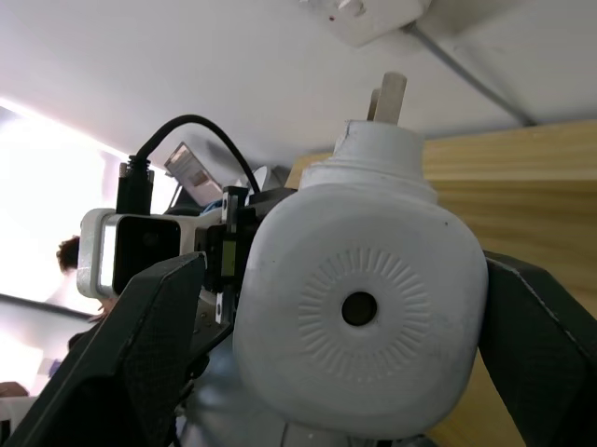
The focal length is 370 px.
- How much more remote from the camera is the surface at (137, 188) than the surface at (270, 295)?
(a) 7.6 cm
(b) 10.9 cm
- b
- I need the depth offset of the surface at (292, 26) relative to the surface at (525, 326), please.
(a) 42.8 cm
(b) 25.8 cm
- b
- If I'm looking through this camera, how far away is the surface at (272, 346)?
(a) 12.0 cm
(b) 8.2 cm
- b
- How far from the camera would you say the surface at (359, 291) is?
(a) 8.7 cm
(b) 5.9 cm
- a
